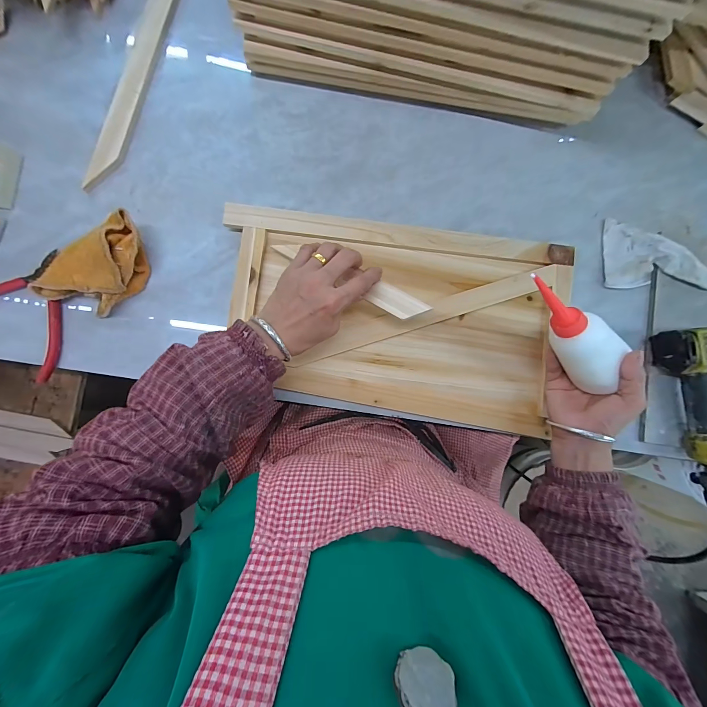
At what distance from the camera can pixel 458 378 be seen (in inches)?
15.88

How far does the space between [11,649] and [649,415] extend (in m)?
0.62

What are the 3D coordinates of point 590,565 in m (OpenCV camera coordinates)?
(0.232, 0.207, 0.298)

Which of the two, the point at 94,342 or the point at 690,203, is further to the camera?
the point at 690,203

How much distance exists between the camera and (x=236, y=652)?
132 millimetres

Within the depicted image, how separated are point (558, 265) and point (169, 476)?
19.52 inches

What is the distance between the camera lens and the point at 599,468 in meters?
0.33

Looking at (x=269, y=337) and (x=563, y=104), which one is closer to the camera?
(x=269, y=337)

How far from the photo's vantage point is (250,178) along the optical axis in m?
0.39

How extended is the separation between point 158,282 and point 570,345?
1.554 feet

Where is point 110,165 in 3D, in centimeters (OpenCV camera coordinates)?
(-29.9, -23.1, 37.5)

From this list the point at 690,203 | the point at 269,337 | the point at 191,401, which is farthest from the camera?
the point at 690,203

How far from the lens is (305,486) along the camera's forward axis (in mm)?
216

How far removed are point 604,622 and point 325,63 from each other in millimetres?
666

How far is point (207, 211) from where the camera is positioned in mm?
383

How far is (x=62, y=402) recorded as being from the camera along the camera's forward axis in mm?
582

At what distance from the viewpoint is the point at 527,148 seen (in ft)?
1.42

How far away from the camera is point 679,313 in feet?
1.41

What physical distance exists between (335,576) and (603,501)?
0.30 metres

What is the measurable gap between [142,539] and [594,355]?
423 millimetres

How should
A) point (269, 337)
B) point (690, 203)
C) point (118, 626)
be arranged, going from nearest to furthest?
1. point (118, 626)
2. point (269, 337)
3. point (690, 203)

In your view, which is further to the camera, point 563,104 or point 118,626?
point 563,104

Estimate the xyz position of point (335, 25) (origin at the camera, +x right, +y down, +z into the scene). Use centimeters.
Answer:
(-2.0, -37.5, 34.9)
